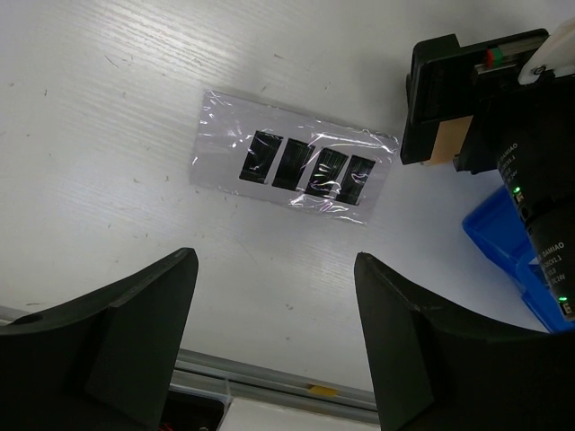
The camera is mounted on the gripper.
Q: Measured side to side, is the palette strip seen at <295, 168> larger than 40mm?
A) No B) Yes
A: A
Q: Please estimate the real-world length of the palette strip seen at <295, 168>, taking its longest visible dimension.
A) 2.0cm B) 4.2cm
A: B
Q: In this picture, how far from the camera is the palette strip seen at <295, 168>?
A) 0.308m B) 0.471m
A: A
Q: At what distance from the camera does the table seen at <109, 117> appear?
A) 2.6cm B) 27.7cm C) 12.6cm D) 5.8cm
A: B
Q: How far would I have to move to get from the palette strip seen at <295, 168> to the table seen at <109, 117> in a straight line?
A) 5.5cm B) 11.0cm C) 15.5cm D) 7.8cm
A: C
